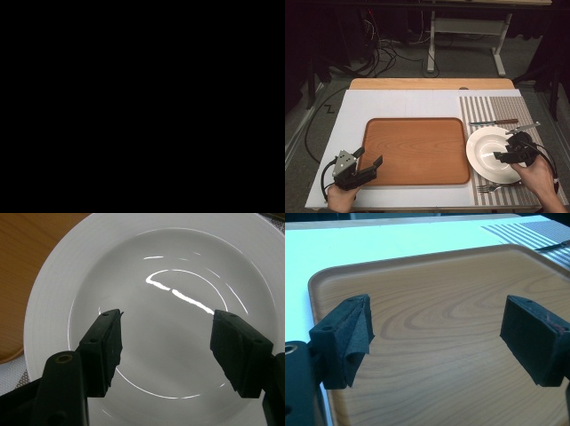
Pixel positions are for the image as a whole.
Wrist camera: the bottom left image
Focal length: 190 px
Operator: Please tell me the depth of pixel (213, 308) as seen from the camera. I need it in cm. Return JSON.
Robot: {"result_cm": 16.3}
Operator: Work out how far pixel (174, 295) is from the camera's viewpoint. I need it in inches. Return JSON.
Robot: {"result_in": 6.6}
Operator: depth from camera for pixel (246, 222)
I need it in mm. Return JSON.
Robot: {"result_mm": 146}
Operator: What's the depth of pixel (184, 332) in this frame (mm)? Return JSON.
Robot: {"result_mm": 162}
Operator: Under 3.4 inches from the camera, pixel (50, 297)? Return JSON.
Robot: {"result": false}
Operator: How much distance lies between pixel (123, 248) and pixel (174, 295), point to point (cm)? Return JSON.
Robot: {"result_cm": 5.8}
